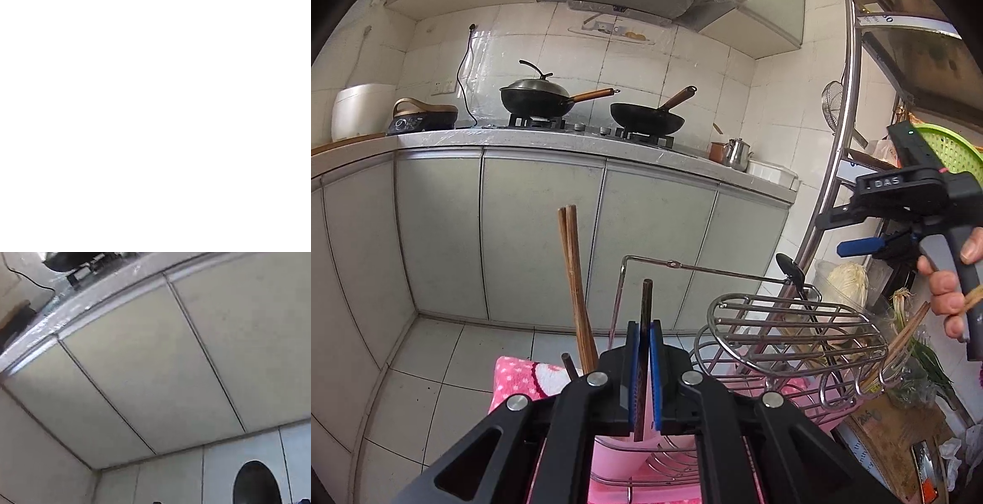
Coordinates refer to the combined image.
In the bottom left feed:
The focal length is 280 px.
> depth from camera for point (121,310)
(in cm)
77.2 cm
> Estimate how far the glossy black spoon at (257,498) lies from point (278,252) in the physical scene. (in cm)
61.9 cm
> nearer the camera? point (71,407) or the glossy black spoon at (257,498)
The glossy black spoon at (257,498)
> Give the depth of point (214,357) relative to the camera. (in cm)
81.9 cm
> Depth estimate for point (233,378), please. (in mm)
857 mm
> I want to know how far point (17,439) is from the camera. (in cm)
102.1 cm
